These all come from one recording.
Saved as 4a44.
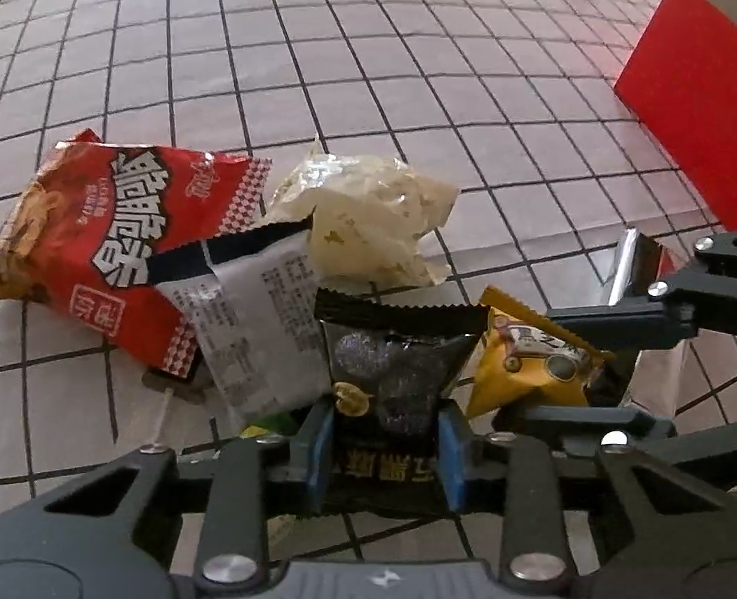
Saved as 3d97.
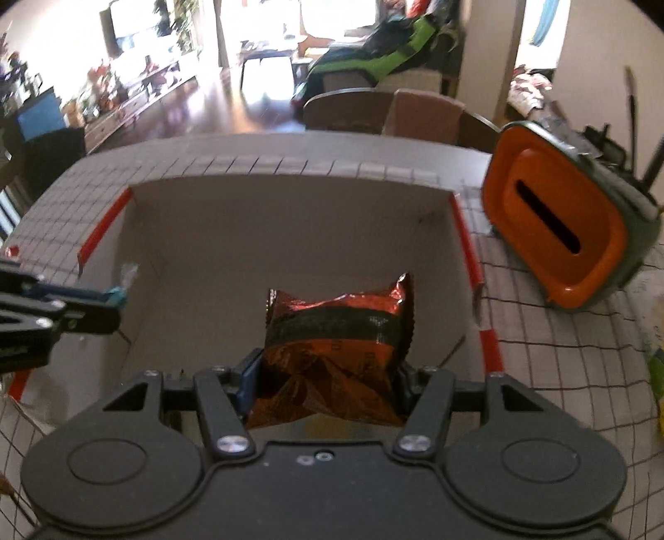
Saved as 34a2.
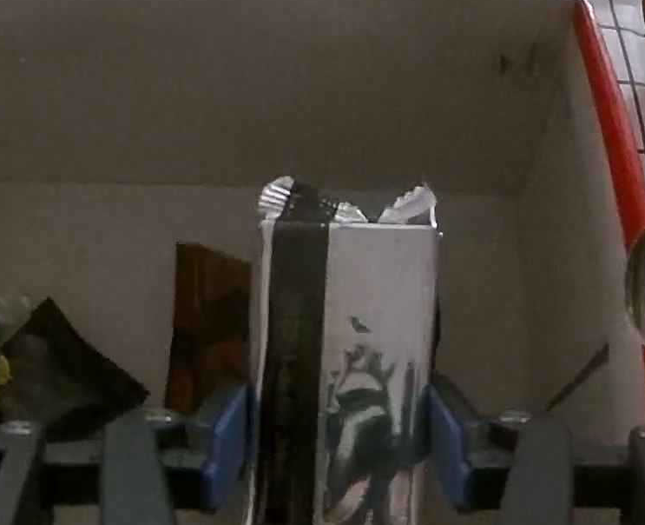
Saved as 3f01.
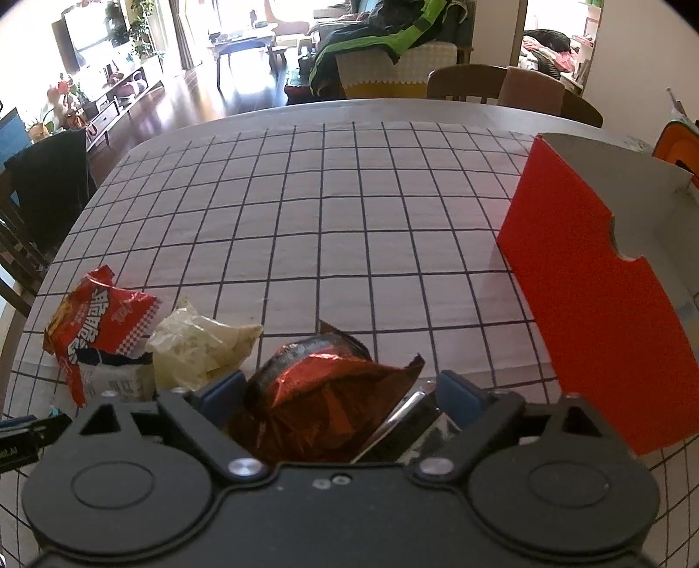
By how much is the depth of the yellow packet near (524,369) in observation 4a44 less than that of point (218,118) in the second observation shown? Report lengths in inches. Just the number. 88
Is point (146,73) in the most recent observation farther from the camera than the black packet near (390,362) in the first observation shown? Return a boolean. true
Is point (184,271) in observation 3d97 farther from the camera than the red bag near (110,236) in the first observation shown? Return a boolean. true
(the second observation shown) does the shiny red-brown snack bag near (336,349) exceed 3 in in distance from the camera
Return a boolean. true
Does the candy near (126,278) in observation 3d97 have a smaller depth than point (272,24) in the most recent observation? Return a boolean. true
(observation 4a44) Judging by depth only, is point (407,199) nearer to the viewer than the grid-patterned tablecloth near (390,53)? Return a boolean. true
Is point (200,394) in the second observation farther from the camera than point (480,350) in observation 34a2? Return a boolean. false
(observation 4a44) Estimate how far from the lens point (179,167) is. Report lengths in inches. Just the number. 8
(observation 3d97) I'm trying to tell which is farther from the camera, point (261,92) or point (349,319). point (261,92)
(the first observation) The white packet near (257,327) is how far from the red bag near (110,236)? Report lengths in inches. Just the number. 3
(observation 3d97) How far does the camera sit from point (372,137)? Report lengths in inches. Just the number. 19
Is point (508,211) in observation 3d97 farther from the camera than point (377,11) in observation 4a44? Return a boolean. false
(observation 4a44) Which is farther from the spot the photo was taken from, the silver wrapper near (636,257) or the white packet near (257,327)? silver wrapper
